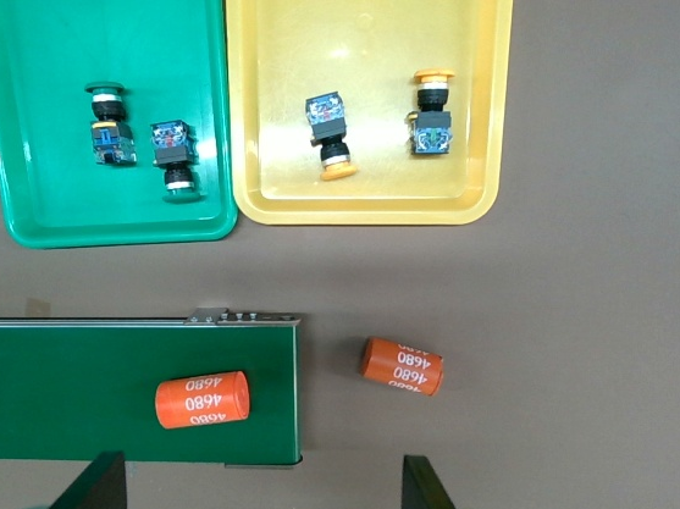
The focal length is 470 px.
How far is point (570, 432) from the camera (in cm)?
54.3
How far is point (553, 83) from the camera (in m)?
0.467
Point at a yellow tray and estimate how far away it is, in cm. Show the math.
Position in the image: (294, 51)
Edges: (231, 112), (503, 112)
Span in pixels = 503 − 231 = 272 px
Actual span ≈ 26.5 cm
Distance = focal length × actual span ÷ span in pixels = 470 × 26.5 ÷ 272 = 45.8 cm
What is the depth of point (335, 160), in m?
0.469
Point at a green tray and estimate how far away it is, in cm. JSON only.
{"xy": [40, 49], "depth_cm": 48.8}
